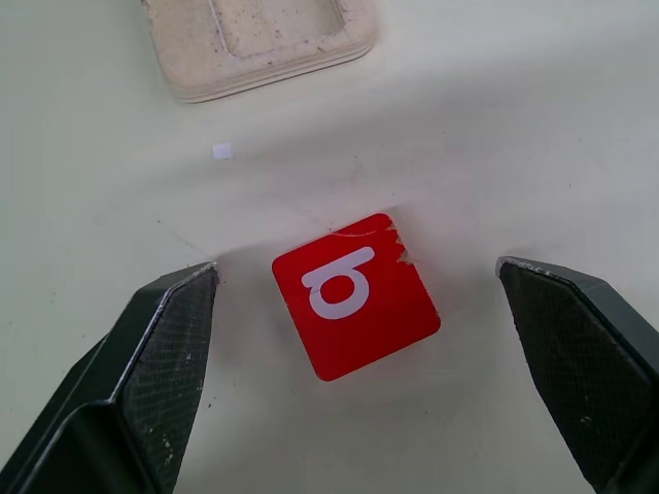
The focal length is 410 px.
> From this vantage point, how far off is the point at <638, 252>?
Around 0.104 m
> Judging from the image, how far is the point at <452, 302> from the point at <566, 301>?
Around 0.031 m
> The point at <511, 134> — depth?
Around 0.113 m
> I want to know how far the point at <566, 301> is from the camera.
Around 0.072 m
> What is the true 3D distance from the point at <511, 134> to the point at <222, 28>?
Around 0.085 m
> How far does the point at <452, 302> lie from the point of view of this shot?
Around 0.101 m
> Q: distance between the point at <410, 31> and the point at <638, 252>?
Around 0.087 m
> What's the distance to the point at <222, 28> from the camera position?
Around 0.109 m
